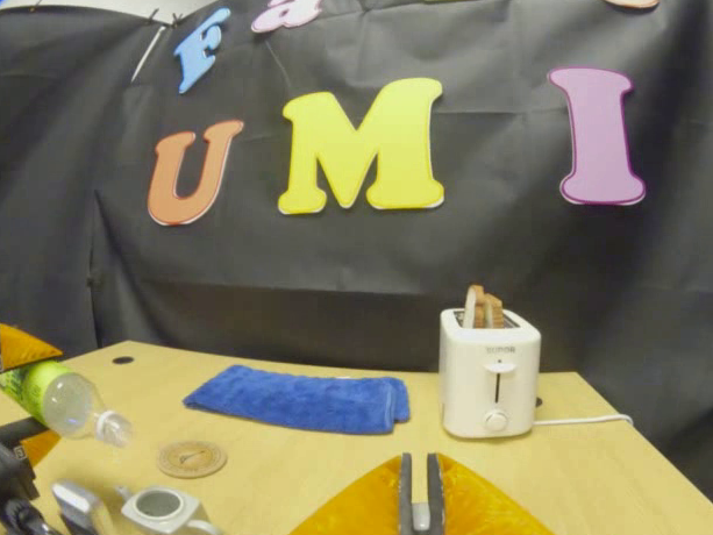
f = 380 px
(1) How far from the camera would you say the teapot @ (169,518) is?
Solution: About 0.187 meters
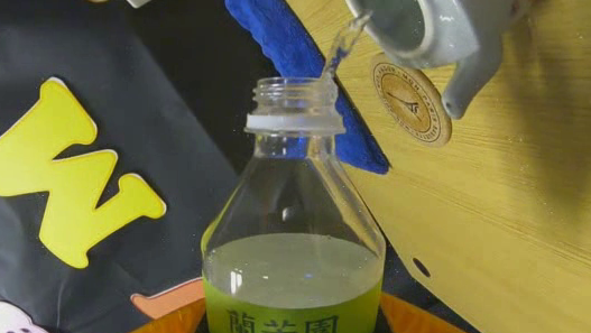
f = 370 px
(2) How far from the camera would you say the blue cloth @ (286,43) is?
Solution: About 0.401 meters
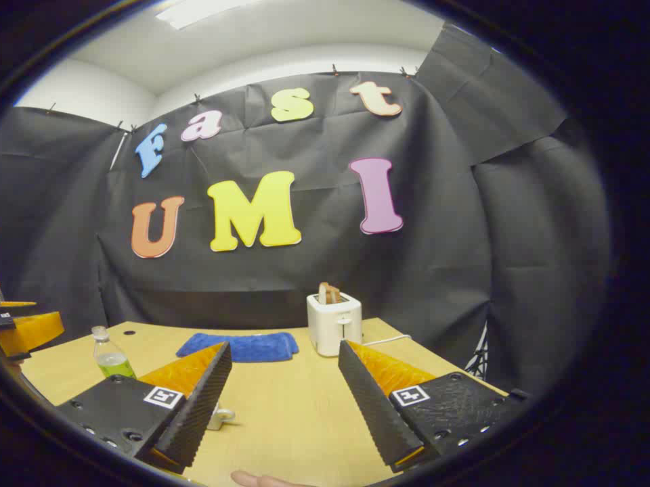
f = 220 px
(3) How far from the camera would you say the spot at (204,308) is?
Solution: About 0.713 meters
